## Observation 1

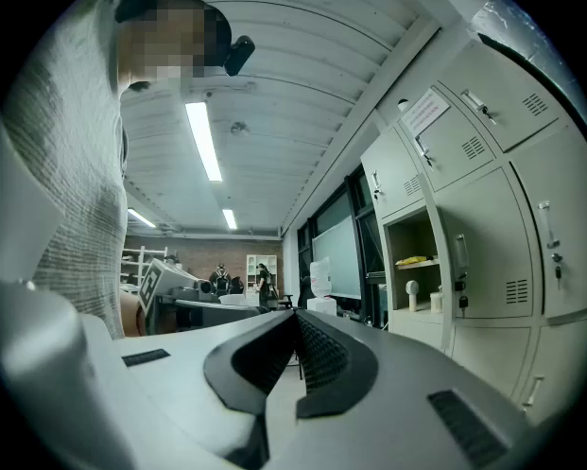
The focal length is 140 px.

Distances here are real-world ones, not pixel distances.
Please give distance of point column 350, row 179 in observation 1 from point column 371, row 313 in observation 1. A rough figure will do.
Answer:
approx. 1.9 m
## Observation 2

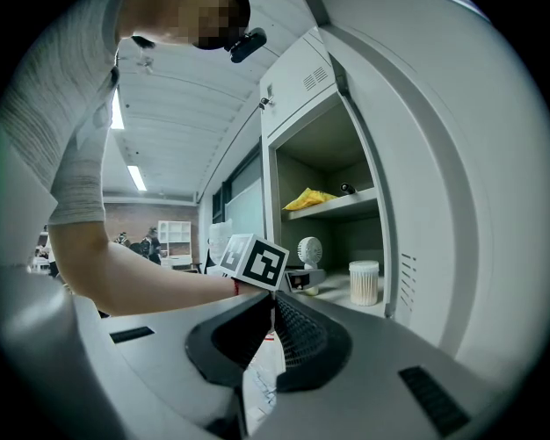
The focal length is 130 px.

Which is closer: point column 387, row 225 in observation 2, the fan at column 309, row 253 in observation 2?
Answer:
point column 387, row 225 in observation 2
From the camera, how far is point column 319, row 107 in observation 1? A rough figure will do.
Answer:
approx. 1.3 m
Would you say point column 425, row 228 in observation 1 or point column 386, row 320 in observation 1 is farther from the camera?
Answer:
point column 386, row 320 in observation 1
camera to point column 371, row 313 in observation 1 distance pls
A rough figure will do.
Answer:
approx. 1.6 m
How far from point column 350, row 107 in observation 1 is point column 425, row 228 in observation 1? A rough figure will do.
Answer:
approx. 1.6 m
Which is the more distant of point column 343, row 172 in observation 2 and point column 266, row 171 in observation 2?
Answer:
point column 343, row 172 in observation 2
